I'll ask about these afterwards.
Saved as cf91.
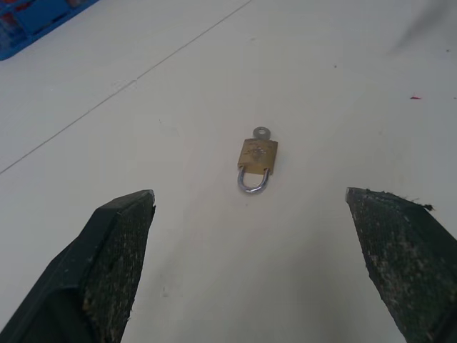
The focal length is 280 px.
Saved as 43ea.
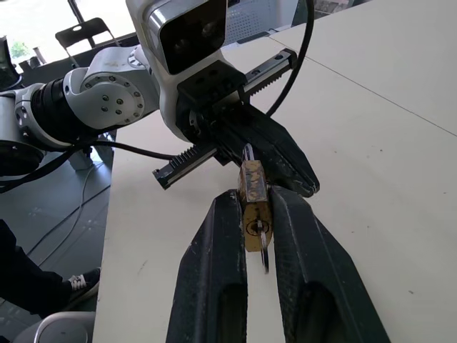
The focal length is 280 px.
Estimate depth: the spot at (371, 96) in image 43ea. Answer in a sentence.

I'd say 38 cm.

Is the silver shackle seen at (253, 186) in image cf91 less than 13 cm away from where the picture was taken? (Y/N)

N

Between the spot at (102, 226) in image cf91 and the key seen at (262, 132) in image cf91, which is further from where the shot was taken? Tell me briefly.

Farther: the key seen at (262, 132) in image cf91

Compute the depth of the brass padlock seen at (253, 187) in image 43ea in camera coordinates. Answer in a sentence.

I'd say 9 cm.

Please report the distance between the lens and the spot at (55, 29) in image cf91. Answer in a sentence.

I'd estimate 45 cm.

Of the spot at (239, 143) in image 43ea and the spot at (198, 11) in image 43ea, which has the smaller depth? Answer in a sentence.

The spot at (198, 11) in image 43ea is nearer.

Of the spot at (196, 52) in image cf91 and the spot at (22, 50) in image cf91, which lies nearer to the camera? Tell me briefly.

The spot at (196, 52) in image cf91.

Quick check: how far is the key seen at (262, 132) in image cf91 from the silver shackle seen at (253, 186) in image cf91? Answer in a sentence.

I'd say 5 cm.

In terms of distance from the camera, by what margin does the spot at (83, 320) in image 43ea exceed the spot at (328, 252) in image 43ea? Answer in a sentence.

My estimate is 30 cm.

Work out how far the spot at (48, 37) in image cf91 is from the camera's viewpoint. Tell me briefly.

Around 43 cm.

